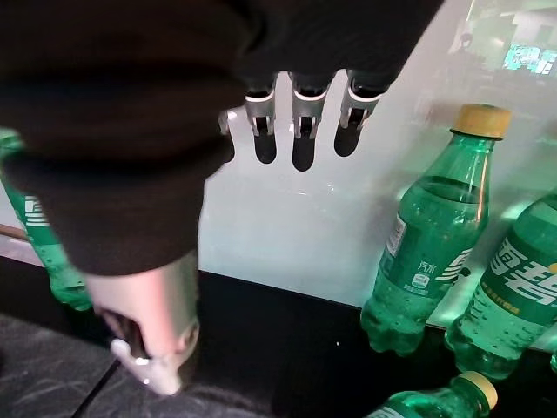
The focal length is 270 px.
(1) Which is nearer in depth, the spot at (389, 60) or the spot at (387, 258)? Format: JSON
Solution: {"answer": "spot at (389, 60)"}
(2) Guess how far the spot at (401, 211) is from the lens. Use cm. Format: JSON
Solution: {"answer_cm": 23.1}
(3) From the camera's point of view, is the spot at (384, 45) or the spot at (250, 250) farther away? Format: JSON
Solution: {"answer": "spot at (250, 250)"}
